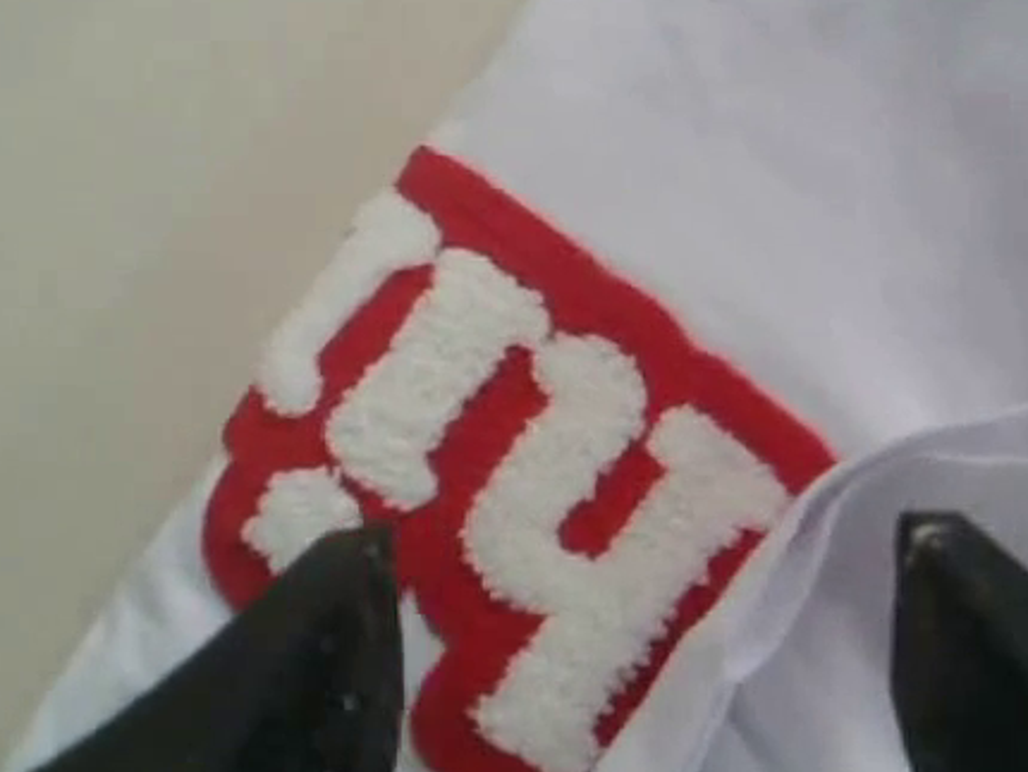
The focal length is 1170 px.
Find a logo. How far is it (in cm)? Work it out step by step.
Pixel: (469, 383)
Edge pixels: (273, 335), (677, 637)
Size in pixels = sqrt((677 - 273)^2 + (637 - 335)^2) = 504 px
Physical size ≈ 8.9 cm
Distance from the camera = focal length * physical size / size in pixels = 1170 * 8.9 / 504 = 20.7 cm
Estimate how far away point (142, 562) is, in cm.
21.1
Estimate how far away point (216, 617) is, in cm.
20.1
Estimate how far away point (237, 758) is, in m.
0.08
